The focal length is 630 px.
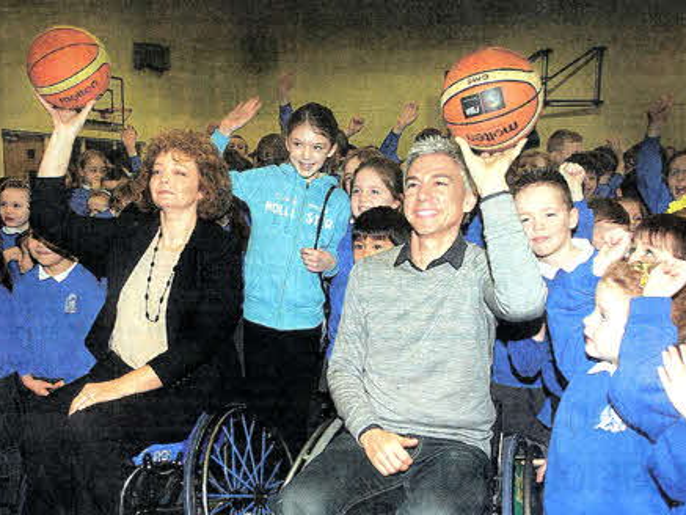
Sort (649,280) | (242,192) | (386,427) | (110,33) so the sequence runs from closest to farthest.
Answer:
(649,280)
(386,427)
(242,192)
(110,33)

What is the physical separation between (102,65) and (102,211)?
1.82 meters

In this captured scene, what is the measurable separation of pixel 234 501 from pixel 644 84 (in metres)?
7.80

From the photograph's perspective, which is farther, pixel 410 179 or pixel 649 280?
pixel 410 179

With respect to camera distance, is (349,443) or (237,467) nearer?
(349,443)

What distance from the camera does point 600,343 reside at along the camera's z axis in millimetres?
1482

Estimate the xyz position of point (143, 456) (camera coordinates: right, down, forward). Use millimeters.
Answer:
(-617, 614, 1918)

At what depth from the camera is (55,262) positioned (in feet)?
8.91

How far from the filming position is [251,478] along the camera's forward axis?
7.11ft

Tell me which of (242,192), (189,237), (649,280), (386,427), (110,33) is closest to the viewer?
(649,280)

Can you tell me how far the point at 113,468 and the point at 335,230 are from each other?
53.5 inches

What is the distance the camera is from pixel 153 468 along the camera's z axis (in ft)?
6.21

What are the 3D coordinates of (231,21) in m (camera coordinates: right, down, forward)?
(-1.75, -3.71, 9.80)

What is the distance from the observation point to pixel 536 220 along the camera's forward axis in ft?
6.73

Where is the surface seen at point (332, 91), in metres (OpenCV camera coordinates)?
(-0.17, -2.54, 9.63)

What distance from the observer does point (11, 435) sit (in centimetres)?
263

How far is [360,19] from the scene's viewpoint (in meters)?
9.41

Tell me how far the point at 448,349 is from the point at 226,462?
3.04 feet

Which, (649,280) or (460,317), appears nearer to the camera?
(649,280)

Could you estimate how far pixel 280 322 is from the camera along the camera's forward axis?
260 cm

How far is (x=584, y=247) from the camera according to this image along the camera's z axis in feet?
6.66

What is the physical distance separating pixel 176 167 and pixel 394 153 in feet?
9.16

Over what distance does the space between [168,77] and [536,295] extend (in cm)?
906
